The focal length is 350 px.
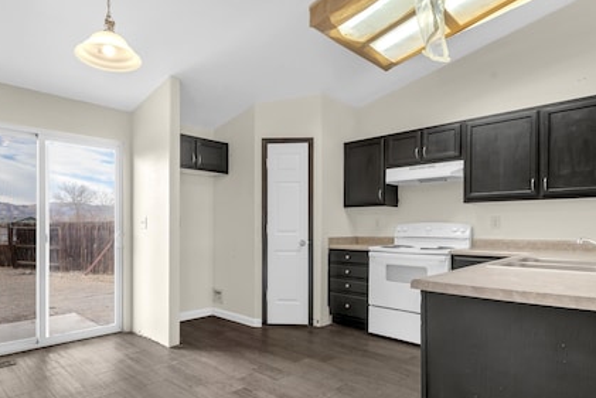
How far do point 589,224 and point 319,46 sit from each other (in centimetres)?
287

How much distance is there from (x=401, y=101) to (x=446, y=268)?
6.81ft

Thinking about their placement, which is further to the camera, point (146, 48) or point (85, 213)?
point (85, 213)

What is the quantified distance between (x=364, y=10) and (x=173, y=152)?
205cm

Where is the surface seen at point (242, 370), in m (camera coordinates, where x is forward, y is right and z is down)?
(2.87, -0.49, 1.46)

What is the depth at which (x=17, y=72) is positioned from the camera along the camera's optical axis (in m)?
2.90

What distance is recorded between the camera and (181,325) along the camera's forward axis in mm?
4094

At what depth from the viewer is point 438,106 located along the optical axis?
4.34 m

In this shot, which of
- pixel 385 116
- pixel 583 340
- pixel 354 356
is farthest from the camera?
pixel 385 116

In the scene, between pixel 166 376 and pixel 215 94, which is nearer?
pixel 166 376

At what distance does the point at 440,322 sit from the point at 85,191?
3641 millimetres

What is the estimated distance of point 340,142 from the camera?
4.67 meters

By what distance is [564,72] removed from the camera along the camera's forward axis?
375 cm

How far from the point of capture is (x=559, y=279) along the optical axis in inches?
63.6

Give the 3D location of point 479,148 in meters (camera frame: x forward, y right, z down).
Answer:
(3.84, 1.70, -0.47)

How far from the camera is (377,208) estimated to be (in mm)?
4674

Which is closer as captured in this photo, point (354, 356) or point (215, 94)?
point (354, 356)

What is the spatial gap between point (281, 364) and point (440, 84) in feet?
11.3

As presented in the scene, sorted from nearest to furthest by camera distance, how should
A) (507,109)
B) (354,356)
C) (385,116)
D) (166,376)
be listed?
(166,376) < (354,356) < (507,109) < (385,116)

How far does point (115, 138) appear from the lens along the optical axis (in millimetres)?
3824

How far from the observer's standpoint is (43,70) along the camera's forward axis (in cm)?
293

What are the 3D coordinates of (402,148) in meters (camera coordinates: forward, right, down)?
(4.28, 1.11, -0.55)

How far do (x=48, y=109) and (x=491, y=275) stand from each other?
157 inches
